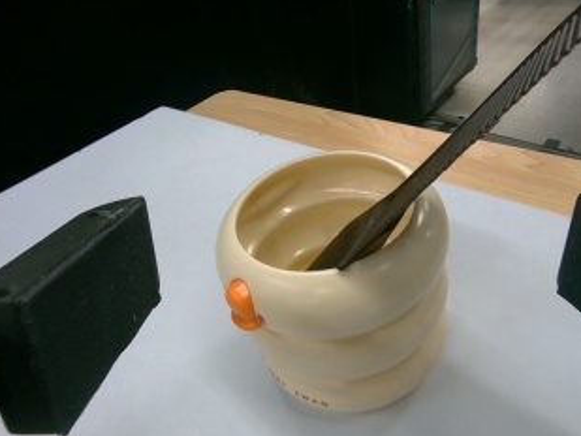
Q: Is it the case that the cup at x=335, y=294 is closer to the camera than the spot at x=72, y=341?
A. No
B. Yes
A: A
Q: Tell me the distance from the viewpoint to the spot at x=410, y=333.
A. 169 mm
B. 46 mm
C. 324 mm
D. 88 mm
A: A
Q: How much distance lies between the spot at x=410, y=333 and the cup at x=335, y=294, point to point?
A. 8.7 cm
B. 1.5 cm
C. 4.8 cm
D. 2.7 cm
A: C
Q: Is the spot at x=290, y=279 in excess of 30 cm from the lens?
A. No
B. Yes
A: A
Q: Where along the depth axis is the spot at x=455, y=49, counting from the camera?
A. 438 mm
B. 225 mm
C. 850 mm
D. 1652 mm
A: D
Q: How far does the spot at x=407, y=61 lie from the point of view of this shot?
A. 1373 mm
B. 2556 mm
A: A
